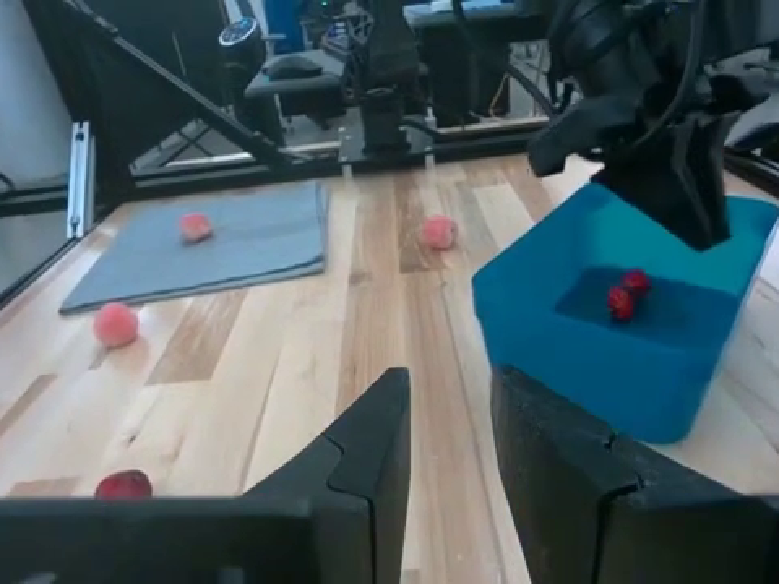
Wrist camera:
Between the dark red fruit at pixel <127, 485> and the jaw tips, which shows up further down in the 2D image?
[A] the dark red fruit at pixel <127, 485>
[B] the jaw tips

A

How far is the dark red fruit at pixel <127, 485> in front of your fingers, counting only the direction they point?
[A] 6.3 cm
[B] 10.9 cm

B

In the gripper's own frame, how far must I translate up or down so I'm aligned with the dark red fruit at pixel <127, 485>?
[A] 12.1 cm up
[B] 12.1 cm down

B

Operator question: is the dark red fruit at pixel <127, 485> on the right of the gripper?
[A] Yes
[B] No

B

